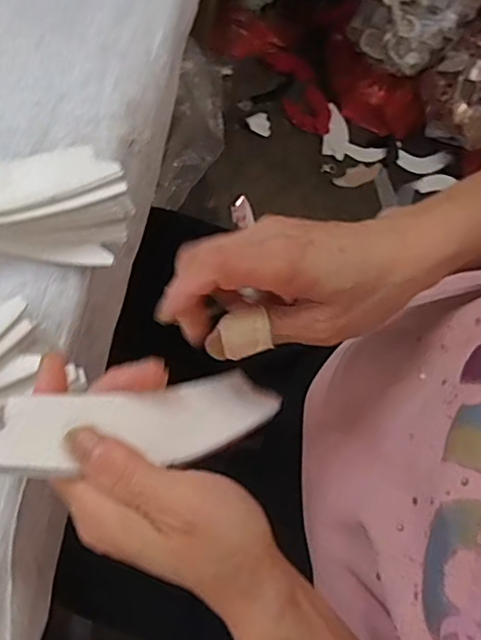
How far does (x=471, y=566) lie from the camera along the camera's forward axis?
0.757ft

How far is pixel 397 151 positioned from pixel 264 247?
104.9cm

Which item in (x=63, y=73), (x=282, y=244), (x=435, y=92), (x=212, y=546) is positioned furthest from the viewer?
(x=435, y=92)

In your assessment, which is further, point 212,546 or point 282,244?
point 282,244

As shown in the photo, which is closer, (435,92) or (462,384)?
(462,384)

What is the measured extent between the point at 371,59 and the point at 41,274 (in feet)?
3.115

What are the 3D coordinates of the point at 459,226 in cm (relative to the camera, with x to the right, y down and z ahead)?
(10.5, -4.7, 28.5)

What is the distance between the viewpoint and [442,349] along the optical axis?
0.967ft

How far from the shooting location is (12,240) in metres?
0.334

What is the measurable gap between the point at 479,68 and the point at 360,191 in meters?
0.292

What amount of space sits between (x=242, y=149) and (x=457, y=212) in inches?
35.79

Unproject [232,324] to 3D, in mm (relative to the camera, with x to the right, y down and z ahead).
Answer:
(-5, 1, 264)

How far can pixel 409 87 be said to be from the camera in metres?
1.100

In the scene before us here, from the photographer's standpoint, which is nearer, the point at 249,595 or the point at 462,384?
the point at 249,595

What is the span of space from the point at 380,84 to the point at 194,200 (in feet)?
1.404

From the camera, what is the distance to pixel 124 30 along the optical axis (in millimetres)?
374

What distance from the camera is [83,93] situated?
364 millimetres

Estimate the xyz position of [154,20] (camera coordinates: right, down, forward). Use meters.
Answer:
(-0.063, -0.213, 0.380)

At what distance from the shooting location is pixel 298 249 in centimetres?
25.4

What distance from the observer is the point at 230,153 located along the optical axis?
1127mm

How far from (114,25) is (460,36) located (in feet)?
2.972

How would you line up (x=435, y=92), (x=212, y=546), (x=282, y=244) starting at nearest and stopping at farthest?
(x=212, y=546)
(x=282, y=244)
(x=435, y=92)

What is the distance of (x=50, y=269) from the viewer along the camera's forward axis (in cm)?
33.7
